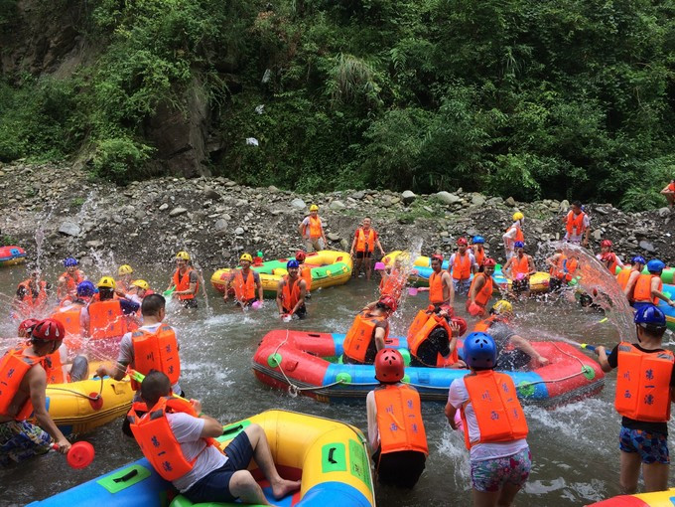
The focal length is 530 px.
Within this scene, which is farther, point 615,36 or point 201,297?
point 615,36

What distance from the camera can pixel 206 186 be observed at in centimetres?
1598

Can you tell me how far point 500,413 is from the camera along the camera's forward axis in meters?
3.58

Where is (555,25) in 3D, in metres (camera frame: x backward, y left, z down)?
(-18.56, -7.60, -7.94)

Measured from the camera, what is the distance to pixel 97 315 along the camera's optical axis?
6703mm

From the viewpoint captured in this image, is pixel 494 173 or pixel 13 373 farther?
pixel 494 173

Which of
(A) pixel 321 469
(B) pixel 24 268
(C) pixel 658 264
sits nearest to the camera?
(A) pixel 321 469

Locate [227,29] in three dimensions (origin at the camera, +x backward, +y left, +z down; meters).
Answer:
(-19.81, 4.08, -8.33)

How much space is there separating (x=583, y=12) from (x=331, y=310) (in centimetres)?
1537

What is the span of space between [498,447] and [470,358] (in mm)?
609

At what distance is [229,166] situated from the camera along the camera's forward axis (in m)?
19.8

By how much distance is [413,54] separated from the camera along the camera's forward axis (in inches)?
744

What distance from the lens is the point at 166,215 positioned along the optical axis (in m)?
14.5

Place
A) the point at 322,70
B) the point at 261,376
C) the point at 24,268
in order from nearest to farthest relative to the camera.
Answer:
the point at 261,376 → the point at 24,268 → the point at 322,70

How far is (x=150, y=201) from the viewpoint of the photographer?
15062 millimetres

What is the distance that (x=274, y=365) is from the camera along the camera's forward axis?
20.8ft

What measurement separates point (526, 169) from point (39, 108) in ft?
57.9

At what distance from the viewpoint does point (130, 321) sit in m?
7.13

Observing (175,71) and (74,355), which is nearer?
(74,355)

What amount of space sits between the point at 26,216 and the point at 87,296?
33.1ft

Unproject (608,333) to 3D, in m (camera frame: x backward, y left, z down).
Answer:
(-9.10, -4.64, 1.37)

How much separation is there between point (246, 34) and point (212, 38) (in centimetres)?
164

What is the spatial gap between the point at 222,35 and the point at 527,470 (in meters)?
19.5
